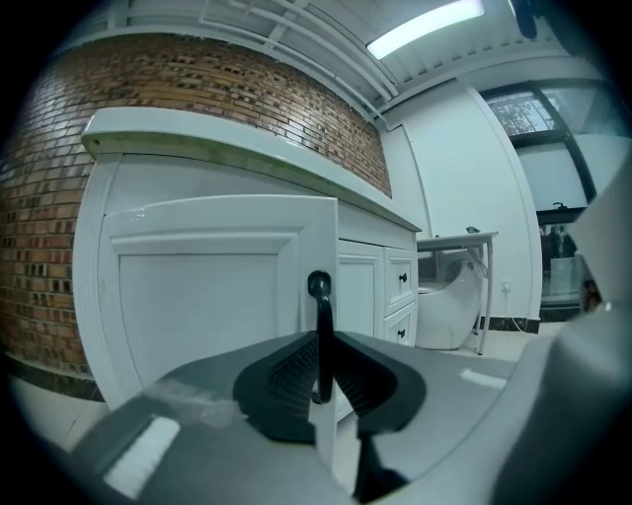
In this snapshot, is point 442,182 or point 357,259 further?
point 442,182

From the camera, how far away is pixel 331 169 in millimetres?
257

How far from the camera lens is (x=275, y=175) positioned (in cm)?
22.0

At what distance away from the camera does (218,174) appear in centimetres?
17.1

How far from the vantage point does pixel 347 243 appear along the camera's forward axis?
32.7cm

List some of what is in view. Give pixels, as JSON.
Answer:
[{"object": "handle", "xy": [320, 324]}, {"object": "door panel", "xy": [197, 296]}]

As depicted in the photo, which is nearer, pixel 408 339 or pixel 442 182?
pixel 408 339

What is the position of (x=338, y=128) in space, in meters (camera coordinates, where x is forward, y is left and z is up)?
(1.052, -0.173, 1.079)

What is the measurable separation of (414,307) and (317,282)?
2.364ft

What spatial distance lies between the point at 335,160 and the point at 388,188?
86.2cm

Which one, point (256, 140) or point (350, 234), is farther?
point (350, 234)

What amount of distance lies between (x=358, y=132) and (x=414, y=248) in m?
1.388

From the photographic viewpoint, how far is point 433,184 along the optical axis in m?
1.241

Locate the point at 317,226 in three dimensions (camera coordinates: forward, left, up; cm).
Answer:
(13.4, 0.1, 2.5)

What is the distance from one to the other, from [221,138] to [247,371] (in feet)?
0.787

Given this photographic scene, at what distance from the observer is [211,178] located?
6.53 inches

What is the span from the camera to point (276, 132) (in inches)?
26.92

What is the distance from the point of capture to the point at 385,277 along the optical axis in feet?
1.437
